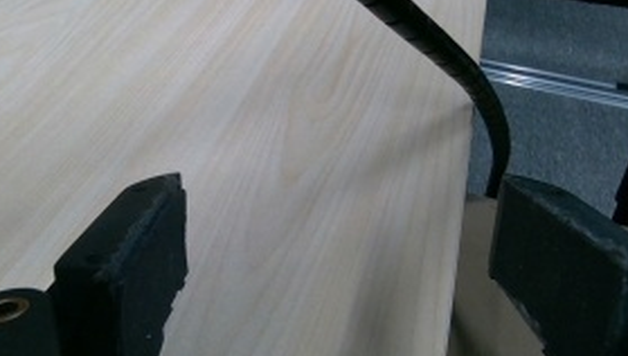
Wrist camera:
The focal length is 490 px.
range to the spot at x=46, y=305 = 65 millimetres
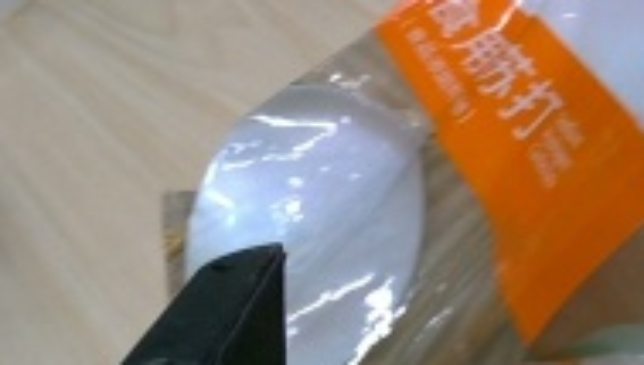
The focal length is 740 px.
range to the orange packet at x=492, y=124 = 171 millimetres
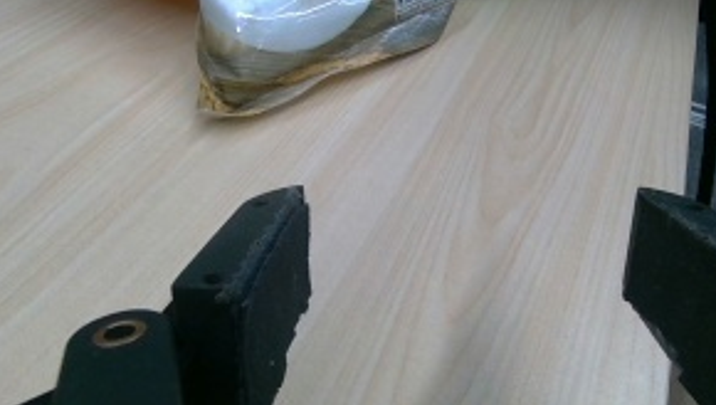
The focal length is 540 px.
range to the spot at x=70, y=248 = 190 millimetres
